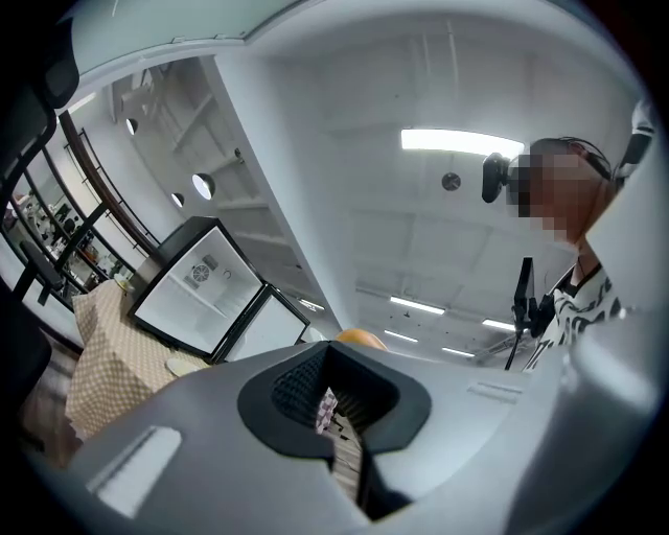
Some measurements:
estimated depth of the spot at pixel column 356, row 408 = 2.9in
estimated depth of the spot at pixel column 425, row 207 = 92.5in
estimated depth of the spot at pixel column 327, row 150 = 83.4in
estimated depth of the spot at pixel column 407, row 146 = 48.0in
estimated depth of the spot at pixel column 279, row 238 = 184.0in
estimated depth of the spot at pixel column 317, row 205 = 89.2in
